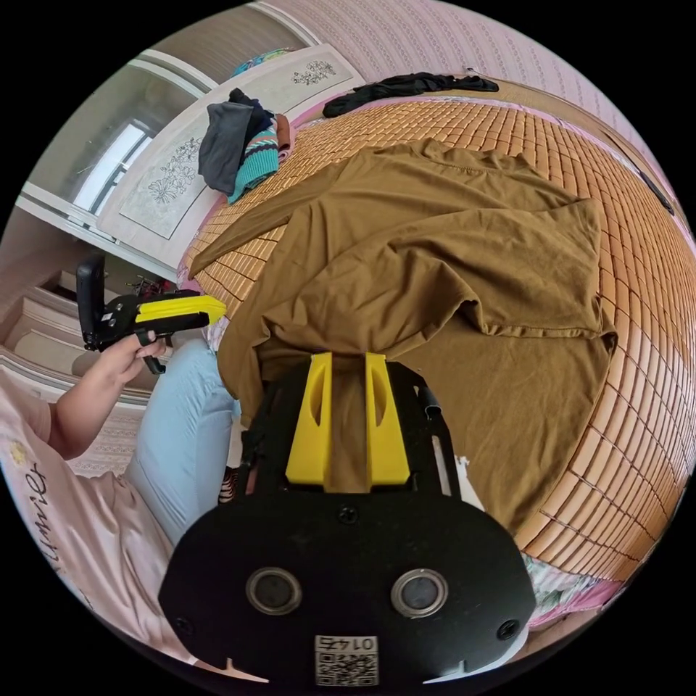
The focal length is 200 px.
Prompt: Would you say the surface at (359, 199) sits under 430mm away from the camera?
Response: yes

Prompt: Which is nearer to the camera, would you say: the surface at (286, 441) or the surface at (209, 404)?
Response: The closer one is the surface at (286, 441).

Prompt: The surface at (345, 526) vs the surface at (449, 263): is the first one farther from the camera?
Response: no

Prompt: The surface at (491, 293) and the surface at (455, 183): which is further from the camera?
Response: The surface at (455, 183) is further away.

